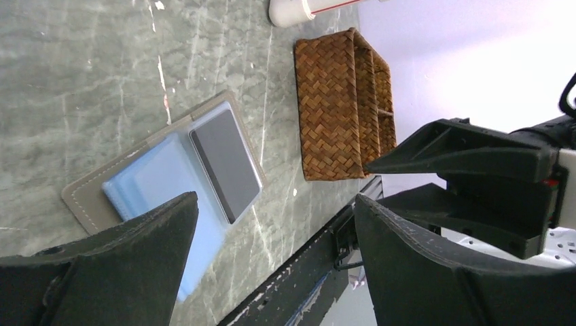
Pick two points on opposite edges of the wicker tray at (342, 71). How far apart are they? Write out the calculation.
Physical size ≈ 17.9 cm
Opposite edges: (338, 32), (351, 178)
Apparent size = √((351 − 338)² + (178 − 32)²) = 147 px
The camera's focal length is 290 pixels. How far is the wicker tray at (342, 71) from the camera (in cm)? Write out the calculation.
Distance = focal length × physical size ÷ apparent size = 290 × 17.9 ÷ 147 = 35.3 cm
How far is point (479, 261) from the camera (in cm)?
6.6
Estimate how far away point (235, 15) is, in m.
0.284
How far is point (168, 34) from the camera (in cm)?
21.5
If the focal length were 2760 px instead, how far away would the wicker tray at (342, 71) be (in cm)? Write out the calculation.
Distance = focal length × physical size ÷ apparent size = 2760 × 17.9 ÷ 147 = 336.1 cm
